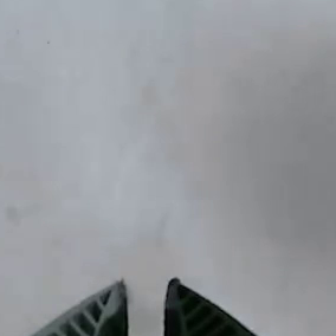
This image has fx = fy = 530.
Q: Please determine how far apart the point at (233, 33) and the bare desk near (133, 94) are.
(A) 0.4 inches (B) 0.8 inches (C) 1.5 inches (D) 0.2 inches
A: (C) 1.5 inches
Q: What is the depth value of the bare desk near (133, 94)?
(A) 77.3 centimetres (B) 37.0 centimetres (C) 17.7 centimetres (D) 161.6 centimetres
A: (C) 17.7 centimetres
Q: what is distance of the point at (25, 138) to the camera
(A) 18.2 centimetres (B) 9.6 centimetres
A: (A) 18.2 centimetres
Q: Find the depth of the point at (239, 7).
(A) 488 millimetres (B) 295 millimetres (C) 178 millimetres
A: (C) 178 millimetres
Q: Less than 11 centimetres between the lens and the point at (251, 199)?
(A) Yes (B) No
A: (B) No
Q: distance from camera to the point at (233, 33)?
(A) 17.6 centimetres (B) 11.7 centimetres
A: (A) 17.6 centimetres
